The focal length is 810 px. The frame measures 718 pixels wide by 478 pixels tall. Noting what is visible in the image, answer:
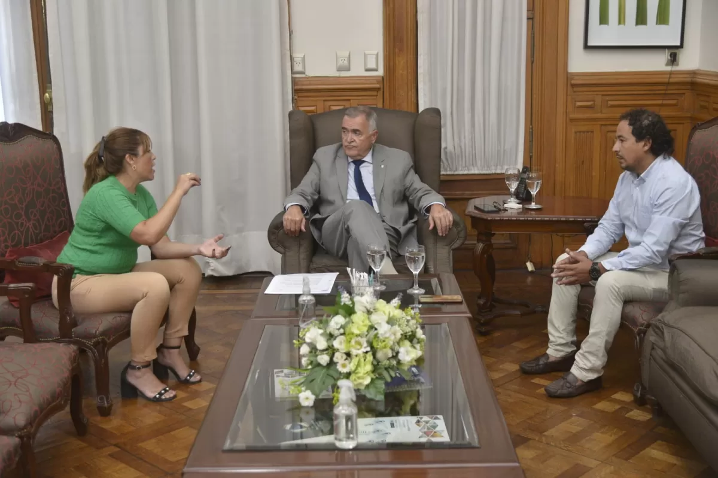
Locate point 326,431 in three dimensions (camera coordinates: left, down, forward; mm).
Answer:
(75, 439, 1854)

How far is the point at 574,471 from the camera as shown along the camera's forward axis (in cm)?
246

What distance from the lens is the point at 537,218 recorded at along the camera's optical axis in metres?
3.48

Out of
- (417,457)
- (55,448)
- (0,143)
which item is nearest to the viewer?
(417,457)

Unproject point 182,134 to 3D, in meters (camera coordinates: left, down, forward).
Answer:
(1.00, -0.60, 4.62)

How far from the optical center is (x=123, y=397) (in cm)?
311

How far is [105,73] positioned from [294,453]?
11.0ft

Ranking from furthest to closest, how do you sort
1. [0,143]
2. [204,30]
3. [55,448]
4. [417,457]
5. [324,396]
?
[204,30] → [0,143] → [55,448] → [324,396] → [417,457]

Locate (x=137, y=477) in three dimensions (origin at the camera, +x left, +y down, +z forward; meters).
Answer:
(0.67, 0.73, 2.47)

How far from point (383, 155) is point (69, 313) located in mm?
1658

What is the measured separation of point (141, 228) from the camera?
302 cm

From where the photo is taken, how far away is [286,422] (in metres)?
1.92

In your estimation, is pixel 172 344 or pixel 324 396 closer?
pixel 324 396

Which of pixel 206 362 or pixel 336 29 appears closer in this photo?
pixel 206 362

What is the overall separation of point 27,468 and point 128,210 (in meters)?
1.09

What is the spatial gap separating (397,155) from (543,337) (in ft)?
3.57

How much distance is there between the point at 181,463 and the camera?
2559 mm

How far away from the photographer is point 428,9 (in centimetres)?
437

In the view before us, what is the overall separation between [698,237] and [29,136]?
8.67ft

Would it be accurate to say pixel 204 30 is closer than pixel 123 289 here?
No

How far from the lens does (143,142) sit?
123 inches

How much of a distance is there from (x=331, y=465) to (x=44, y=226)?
2.04 m

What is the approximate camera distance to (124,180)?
313cm
